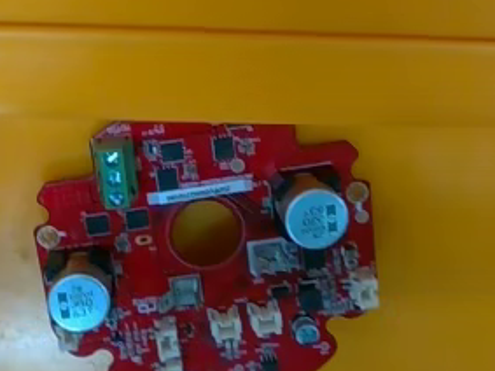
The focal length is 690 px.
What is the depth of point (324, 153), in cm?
18.4
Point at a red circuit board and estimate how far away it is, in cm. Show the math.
Position in the image: (149, 277)
Endpoints: (41, 266), (375, 266)
Apparent size = 375 - 41 = 334 px
True size ≈ 9.2 cm
Distance from the camera = focal length * true size / apparent size = 690 * 9.2 / 334 = 19.0 cm
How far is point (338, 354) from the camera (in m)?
0.214
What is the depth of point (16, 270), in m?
0.198
